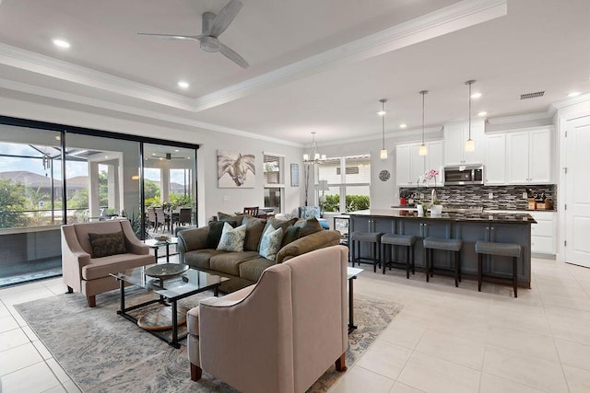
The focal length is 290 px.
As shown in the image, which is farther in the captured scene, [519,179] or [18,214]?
[519,179]

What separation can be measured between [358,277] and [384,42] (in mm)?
3179

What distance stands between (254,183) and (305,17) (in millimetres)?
5026

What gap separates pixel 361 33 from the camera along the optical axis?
2.99 metres

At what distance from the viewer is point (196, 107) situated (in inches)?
201

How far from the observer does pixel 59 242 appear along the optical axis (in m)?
4.77

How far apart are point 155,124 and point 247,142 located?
2.30 meters

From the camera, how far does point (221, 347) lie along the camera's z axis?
5.75 ft

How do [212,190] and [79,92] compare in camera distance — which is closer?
[79,92]

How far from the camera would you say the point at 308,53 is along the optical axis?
3410 mm

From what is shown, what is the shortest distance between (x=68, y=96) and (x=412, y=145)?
6684 mm

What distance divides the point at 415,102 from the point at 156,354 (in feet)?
16.4

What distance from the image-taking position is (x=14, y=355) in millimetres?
2359

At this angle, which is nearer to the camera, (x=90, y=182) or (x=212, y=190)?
(x=90, y=182)

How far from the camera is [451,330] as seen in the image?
8.86ft

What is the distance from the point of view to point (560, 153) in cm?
516

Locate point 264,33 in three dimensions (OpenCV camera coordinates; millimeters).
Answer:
(-315, -1664, 2928)

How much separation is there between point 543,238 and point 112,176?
26.7 feet

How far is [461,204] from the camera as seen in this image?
21.8 feet

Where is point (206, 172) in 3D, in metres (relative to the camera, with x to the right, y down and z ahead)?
(-1.93, -0.52, 6.24)

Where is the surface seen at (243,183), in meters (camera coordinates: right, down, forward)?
(-1.26, -0.32, 7.06)

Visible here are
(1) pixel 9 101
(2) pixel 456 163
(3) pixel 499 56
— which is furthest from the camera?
(2) pixel 456 163

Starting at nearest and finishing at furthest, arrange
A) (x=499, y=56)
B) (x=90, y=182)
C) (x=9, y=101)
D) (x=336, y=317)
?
1. (x=336, y=317)
2. (x=499, y=56)
3. (x=9, y=101)
4. (x=90, y=182)
